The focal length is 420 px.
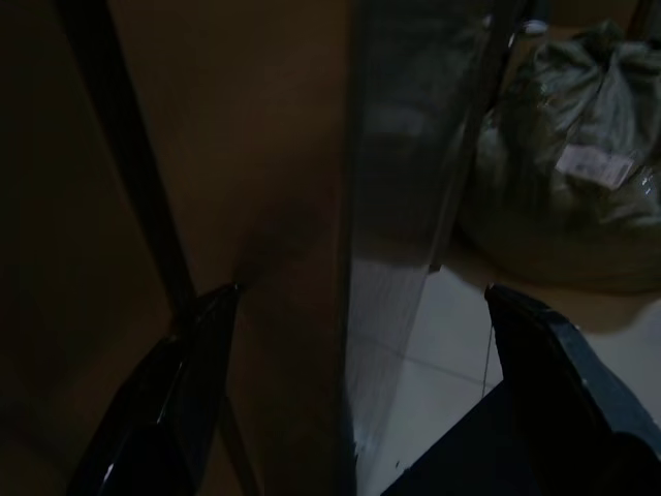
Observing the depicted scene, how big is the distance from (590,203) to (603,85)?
273mm

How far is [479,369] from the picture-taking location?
91.1 centimetres

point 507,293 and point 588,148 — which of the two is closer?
point 507,293

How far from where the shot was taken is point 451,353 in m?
0.937

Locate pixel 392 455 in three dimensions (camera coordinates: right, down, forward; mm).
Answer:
(114, 394, 788)

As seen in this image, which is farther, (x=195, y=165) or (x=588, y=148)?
(x=588, y=148)

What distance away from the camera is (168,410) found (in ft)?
0.225

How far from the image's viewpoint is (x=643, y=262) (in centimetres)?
92.8

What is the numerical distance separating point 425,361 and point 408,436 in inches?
6.81

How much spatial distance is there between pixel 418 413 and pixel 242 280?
2.720 feet

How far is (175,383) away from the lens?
0.072 meters

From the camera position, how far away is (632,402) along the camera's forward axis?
6.7 cm

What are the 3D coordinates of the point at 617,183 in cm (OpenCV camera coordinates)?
(58.2, -13.3, 84.7)

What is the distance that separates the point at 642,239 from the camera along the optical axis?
2.874 ft

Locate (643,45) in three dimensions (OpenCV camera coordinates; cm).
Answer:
(71.5, -46.5, 95.4)

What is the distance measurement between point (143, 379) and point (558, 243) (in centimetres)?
102.0

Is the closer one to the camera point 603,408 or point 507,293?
point 603,408

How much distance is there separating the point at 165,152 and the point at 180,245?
1.05 inches

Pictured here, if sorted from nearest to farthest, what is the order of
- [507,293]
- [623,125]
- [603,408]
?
1. [603,408]
2. [507,293]
3. [623,125]

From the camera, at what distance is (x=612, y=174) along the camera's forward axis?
0.850 meters

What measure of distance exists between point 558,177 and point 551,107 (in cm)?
15.2

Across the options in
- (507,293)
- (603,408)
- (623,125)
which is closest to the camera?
(603,408)

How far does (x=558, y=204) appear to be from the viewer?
2.940 ft
